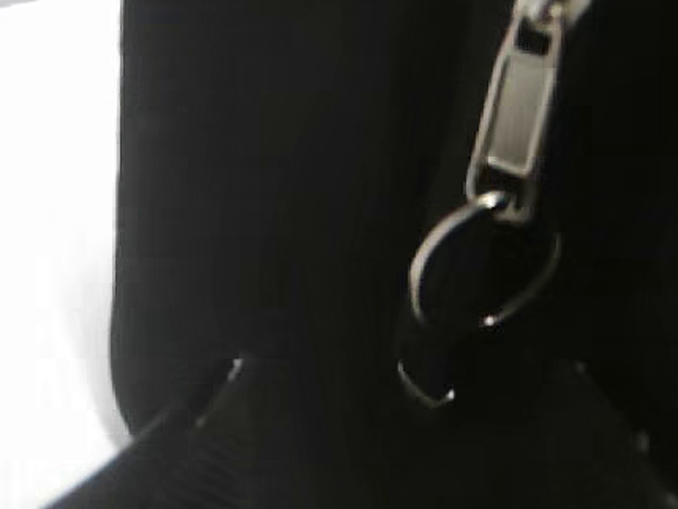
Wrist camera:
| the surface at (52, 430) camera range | 18.7cm |
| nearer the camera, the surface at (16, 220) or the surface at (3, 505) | The surface at (3, 505) |
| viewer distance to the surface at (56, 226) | 23.9cm |
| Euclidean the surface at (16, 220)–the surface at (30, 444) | 8.2cm |
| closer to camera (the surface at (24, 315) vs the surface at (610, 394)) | The surface at (610, 394) |
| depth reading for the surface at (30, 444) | 18.4cm |
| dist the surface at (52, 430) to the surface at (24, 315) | 3.9cm |
